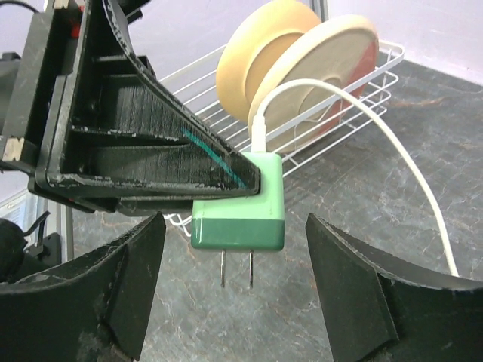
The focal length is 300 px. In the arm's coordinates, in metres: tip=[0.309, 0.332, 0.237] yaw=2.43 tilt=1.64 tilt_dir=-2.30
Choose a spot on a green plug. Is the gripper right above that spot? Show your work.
Green plug: pixel (237, 224)
Where the gripper would land: (236, 222)
Error right in the image ≈ 0.005 m
Error up in the image ≈ -0.013 m
Image right, in the arm's axes = (cos(yaw), sin(yaw)) = (cos(2.43), sin(2.43)) = (-0.757, 0.653)
Image up, in the arm's axes = (-sin(yaw), cos(yaw)) = (-0.653, -0.757)
Move = error right × image right + error up × image up = 0.005 × (-0.757, 0.653) + (-0.013) × (-0.653, -0.757) = (0.005, 0.013) m
New position = tip + move = (0.309, 0.332) + (0.005, 0.013) = (0.314, 0.345) m
Distance to move = √(0.005² + 0.013²) = 0.014 m
Lined up (within 0.02 m)? 0.014 < 0.02, so yes
